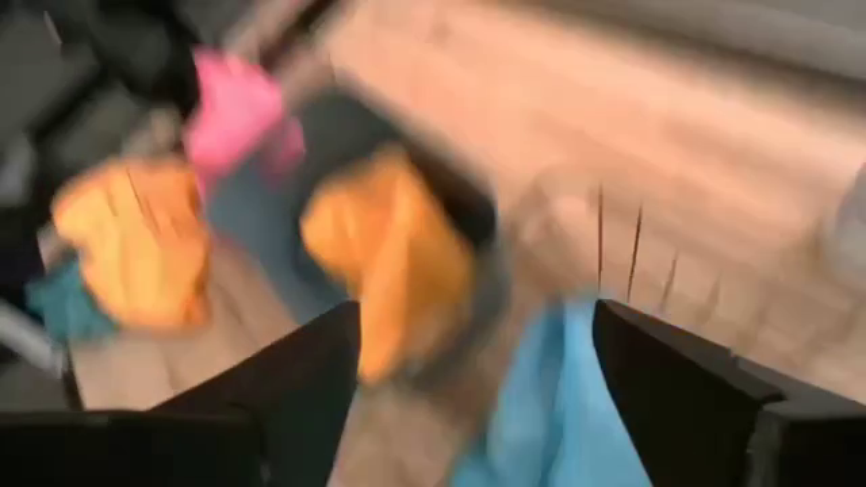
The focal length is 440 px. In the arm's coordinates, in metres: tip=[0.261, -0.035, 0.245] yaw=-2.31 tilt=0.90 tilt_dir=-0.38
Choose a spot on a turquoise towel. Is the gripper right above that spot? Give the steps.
Turquoise towel: pixel (541, 405)
Going straight down, the gripper lands at: (597, 413)
Offset right in the image ≈ -0.027 m
Offset up in the image ≈ 0.000 m
Image right, in the arm's axes = (cos(yaw), sin(yaw)) = (cos(-2.31), sin(-2.31)) = (-0.674, -0.739)
Image up, in the arm's axes = (-sin(yaw), cos(yaw)) = (0.739, -0.674)
Move = offset right * image right + offset up * image up = -0.027 * (-0.674, -0.739) + 0.000 * (0.739, -0.674) = (0.018, 0.020) m
Target = tip + move = (0.261, -0.035) + (0.018, 0.020) = (0.279, -0.015) m
Length of the move = sqrt(0.018^2 + 0.020^2) = 0.027 m
Lined up (within 0.02 m)? 0.027 >= 0.02, so no
